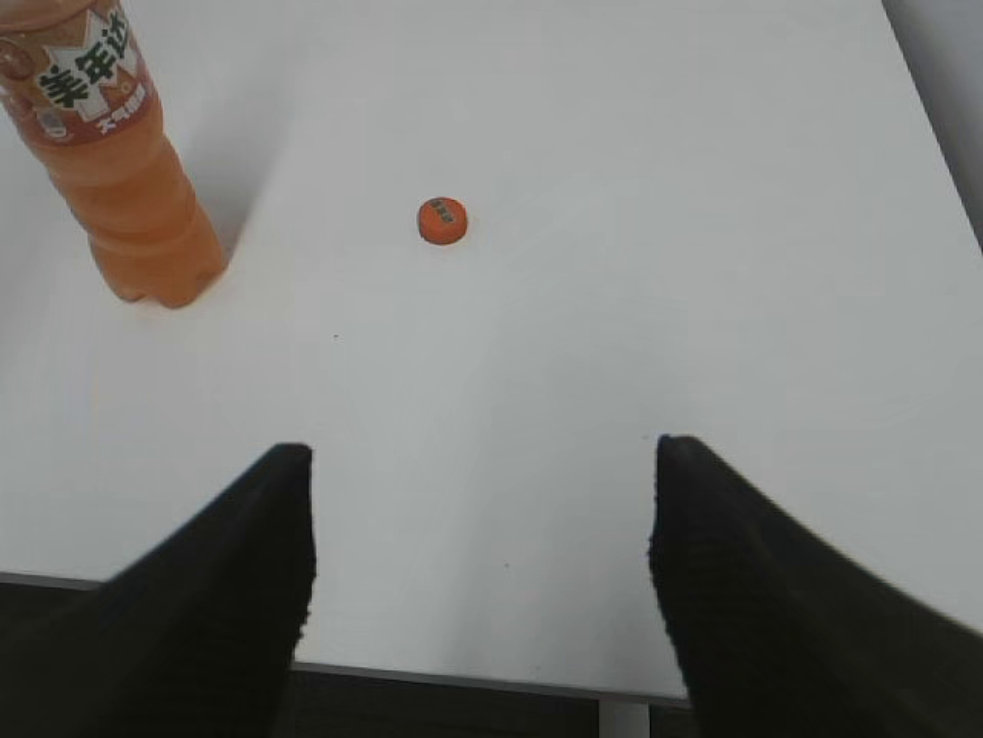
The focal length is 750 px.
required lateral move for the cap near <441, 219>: left
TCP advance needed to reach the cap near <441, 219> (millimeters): 335
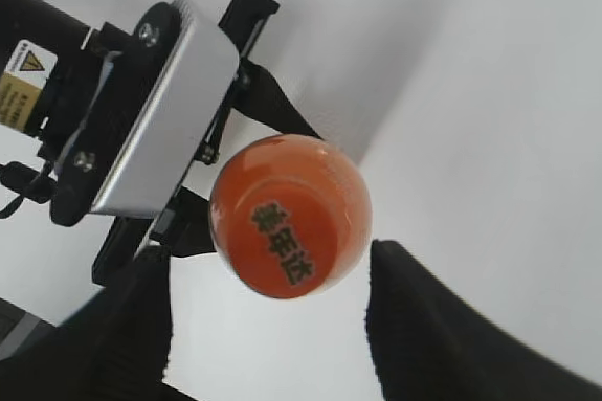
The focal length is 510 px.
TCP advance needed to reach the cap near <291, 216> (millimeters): 9
